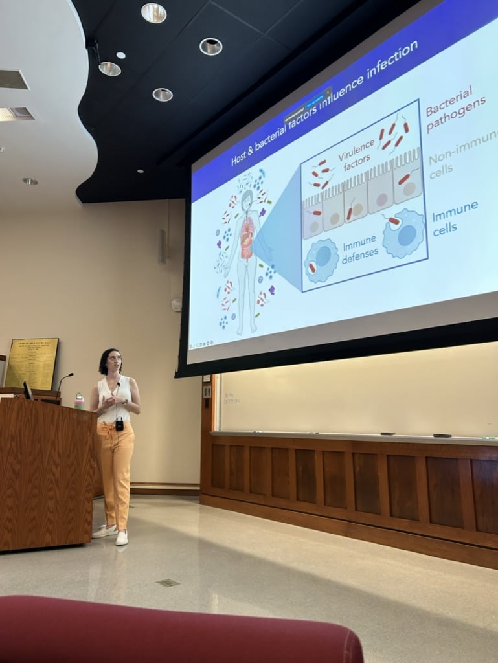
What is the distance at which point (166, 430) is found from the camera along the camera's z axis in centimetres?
530

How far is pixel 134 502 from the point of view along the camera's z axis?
4770 millimetres

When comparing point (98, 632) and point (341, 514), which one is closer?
point (98, 632)

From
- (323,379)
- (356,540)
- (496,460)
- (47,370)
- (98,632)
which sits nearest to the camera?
(98,632)

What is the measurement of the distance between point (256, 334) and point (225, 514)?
6.47 feet

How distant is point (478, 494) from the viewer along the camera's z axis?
267 centimetres

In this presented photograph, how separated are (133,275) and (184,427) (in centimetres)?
190

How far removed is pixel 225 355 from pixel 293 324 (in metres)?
0.61

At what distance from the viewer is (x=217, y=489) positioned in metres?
4.52

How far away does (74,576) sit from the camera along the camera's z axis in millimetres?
2344

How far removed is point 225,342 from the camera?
10.3 ft

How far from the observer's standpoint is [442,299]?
203 centimetres

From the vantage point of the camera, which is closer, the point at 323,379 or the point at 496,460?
the point at 496,460

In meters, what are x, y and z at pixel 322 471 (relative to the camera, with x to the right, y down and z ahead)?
(0.55, 1.05, 3.57)

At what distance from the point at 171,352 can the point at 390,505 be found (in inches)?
121

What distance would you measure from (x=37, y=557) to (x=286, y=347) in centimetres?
185

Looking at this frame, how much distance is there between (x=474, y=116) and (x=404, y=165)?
0.35 m

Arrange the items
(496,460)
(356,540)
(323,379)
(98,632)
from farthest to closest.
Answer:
(323,379) → (356,540) → (496,460) → (98,632)

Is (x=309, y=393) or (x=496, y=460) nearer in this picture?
(x=496, y=460)

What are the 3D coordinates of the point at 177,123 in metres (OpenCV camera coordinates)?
(-0.61, -1.78, 4.08)

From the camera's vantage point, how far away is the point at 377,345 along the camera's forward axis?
88.3 inches

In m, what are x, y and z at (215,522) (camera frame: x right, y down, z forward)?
(-0.26, 1.50, 3.74)

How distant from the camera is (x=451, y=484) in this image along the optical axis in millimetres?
2791
